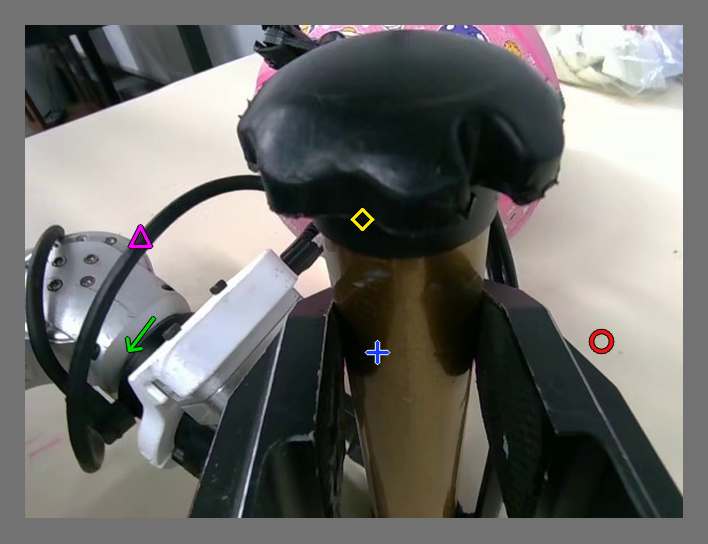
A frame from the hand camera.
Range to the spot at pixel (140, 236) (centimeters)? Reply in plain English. In camera coordinates, the spot at pixel (140, 236) has a depth of 15.3 cm.
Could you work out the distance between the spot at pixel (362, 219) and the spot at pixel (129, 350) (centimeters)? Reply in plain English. The Euclidean distance from the spot at pixel (362, 219) to the spot at pixel (129, 350) measures 14.5 cm.
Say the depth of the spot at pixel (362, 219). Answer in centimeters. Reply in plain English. From the lens, the spot at pixel (362, 219) is about 6.3 cm away.
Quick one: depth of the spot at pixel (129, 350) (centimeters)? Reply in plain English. The photo places the spot at pixel (129, 350) at a depth of 17.2 cm.
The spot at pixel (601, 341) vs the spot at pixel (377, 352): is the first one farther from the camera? yes
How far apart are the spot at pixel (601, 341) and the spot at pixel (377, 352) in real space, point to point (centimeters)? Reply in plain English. A straight line from the spot at pixel (601, 341) to the spot at pixel (377, 352) would be 18.5 cm long.
